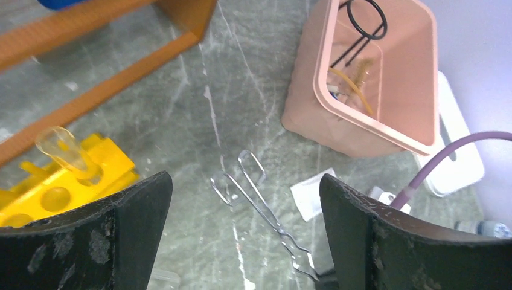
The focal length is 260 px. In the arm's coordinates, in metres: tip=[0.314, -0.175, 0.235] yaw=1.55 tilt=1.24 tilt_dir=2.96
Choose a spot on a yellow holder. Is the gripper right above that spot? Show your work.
Yellow holder: pixel (50, 193)
Where the gripper would land: (178, 208)
Error right in the picture ≈ -0.123 m
Error up in the picture ≈ -0.001 m
Picture right, in the arm's axes = (cos(yaw), sin(yaw)) = (cos(1.55), sin(1.55)) = (0.021, 1.000)
Picture up, in the arm's axes = (-sin(yaw), cos(yaw)) = (-1.000, 0.021)
Move = error right × picture right + error up × picture up = -0.123 × (0.021, 1.000) + (-0.001) × (-1.000, 0.021) = (-0.002, -0.123) m
Goal = tip + move = (0.314, -0.175) + (-0.002, -0.123) = (0.312, -0.298) m
Length of the move = √((-0.002)² + (-0.123)²) = 0.123 m
Lined up (within 0.02 m)? 0.123 ≥ 0.02, so no
